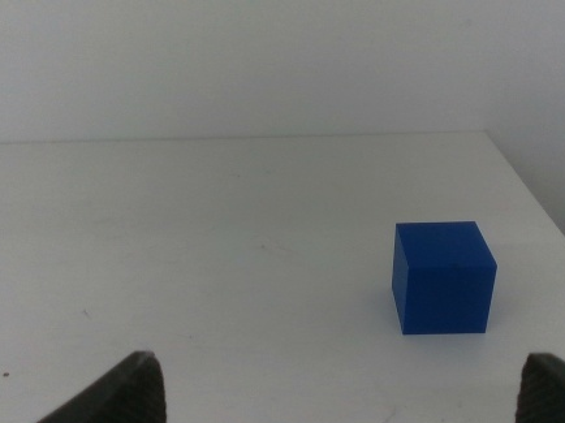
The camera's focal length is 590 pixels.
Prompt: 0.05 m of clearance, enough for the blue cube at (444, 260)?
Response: no

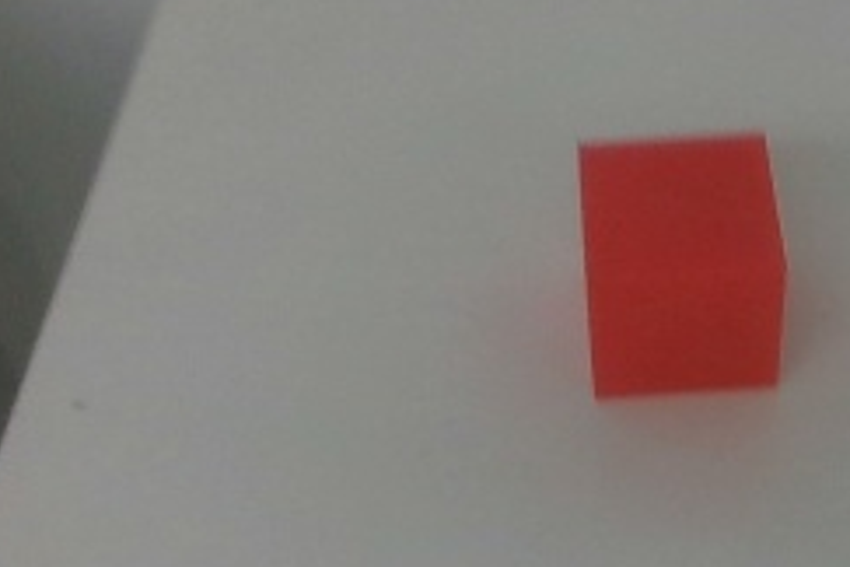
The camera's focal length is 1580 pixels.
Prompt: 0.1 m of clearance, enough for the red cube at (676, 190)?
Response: yes

